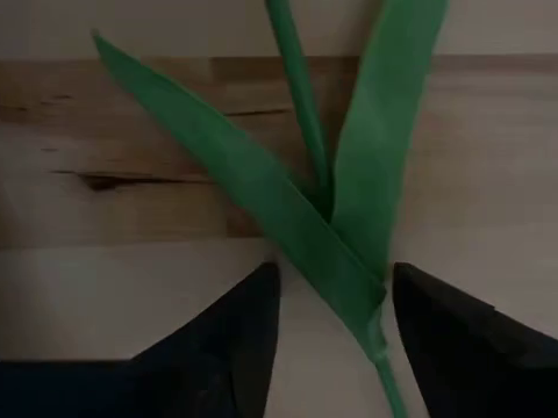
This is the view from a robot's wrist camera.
From this vantage point, how far off is the spot at pixel (64, 343)? [centimetres] Answer in JSON. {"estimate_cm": 11.3}
Quick sanity check: the spot at pixel (78, 117) more than 4.5 cm out from the camera? Answer in JSON. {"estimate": true}
I need to know: is the spot at pixel (57, 116) over 20 cm from the camera? Answer in JSON. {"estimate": false}
Is the distance from the camera to the spot at pixel (251, 368) greater than the distance to the spot at pixel (174, 249)? Answer in JSON. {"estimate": false}
For this image, determine the depth of the spot at pixel (516, 47). [centimetres] Answer in JSON. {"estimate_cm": 8.6}
What is the distance between the camera and the spot at pixel (56, 95)? [centimetres] Answer in JSON. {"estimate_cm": 8.8}
